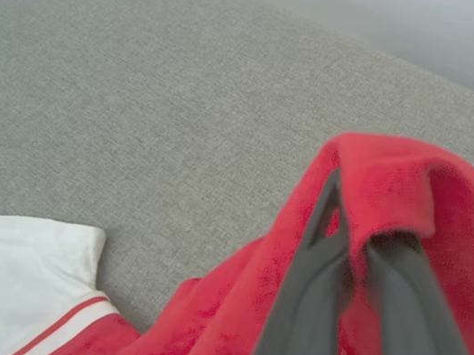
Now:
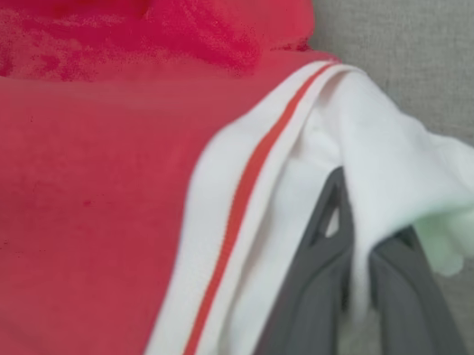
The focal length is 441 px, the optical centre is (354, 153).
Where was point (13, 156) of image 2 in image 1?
out of view
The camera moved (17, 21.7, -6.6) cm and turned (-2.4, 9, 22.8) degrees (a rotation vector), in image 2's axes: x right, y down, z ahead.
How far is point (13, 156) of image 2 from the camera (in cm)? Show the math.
Same point in image 1: out of view, so can't triangulate
Depth by eye ≈ 14.8 cm
